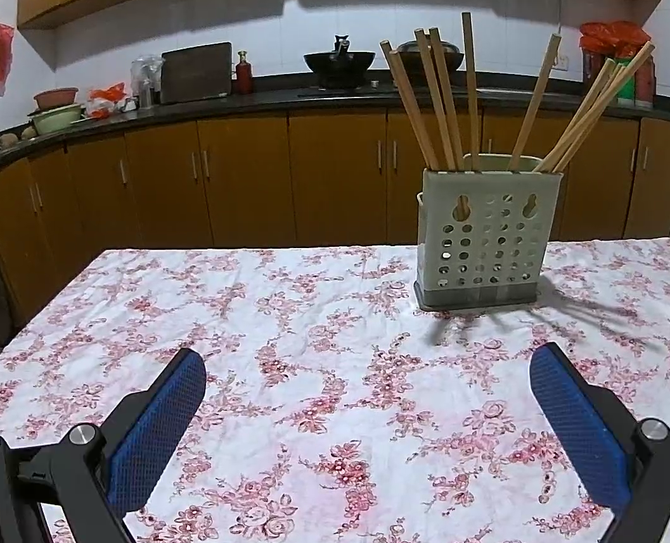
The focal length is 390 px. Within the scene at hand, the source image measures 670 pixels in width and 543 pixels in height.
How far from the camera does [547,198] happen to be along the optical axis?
32.3 cm

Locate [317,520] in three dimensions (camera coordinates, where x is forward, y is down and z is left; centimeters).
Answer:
(19.8, 14.9, 1.3)

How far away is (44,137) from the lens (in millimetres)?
1453

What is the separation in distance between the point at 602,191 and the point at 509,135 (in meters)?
0.55

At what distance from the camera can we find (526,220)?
33.6 cm

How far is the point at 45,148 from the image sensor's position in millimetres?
1378

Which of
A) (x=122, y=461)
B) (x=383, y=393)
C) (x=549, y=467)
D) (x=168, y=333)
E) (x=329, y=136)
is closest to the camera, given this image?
(x=122, y=461)

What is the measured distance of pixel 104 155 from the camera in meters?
1.52

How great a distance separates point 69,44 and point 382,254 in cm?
260.7

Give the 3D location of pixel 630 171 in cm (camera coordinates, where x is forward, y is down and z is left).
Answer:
(138.6, -43.6, -135.9)

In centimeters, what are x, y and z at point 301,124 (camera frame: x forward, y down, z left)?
(142.6, -55.9, 13.6)

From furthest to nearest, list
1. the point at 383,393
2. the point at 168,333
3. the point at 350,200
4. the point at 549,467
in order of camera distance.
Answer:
the point at 350,200 > the point at 168,333 > the point at 383,393 > the point at 549,467

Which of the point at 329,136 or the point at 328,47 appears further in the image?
the point at 328,47

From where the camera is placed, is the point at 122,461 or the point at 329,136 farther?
the point at 329,136

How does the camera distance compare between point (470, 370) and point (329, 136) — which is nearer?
point (470, 370)

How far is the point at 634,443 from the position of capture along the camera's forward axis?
0.06 metres

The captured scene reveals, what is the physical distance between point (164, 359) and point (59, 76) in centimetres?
262.4

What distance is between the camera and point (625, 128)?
1.30 meters

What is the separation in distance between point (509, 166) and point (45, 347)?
0.53m

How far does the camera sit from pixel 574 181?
144.8 centimetres

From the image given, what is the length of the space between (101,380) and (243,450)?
159 mm

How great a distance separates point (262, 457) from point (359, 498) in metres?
0.07

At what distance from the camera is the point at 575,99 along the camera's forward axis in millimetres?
1472
